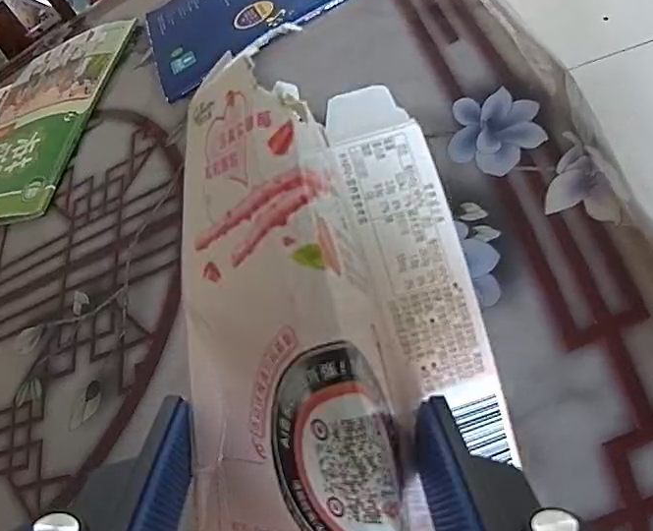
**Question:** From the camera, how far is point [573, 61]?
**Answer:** about 1319 mm

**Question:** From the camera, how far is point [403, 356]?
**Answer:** about 132 mm

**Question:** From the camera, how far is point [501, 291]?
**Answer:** about 276 mm

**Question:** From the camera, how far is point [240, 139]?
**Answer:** about 135 mm

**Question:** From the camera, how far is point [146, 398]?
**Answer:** about 325 mm

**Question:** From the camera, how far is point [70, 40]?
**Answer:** about 618 mm

